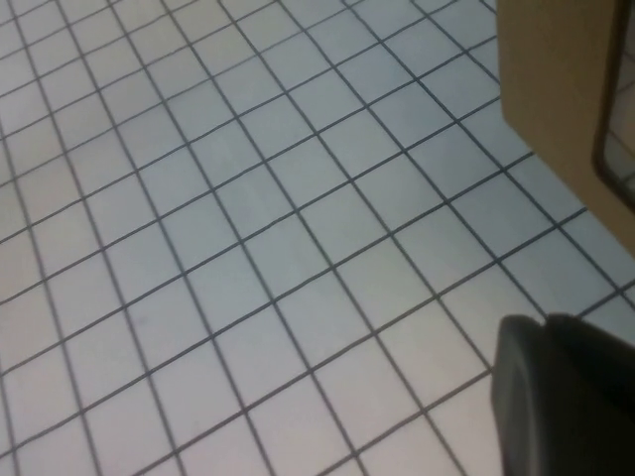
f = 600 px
the point at (382, 193) ↔ the point at (142, 203) distance (inches)	6.7
lens-to-point at (142, 203) distance (inches)	16.8
farther of the point at (168, 119) and the point at (349, 292)	point at (168, 119)
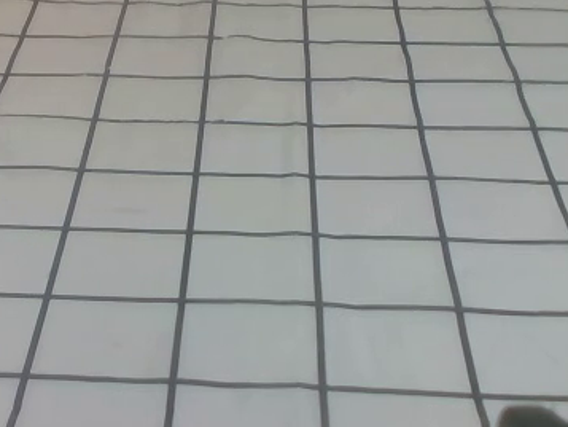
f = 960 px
the point at (85, 289) ↔ the point at (96, 367) distance (inches)	1.6
lens-to-point at (482, 85) distance (inches)	18.6
farther of the point at (443, 35) and the point at (567, 405)	point at (443, 35)
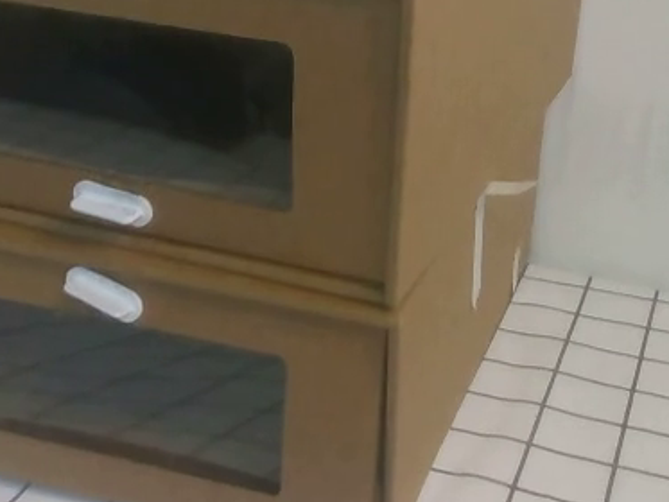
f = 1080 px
the point at (83, 185) ↔ the point at (372, 235) distance (inches)	5.5
lens-to-point at (216, 458) distance (inches)	20.7
farther of the point at (90, 22) and the point at (619, 104)	point at (619, 104)
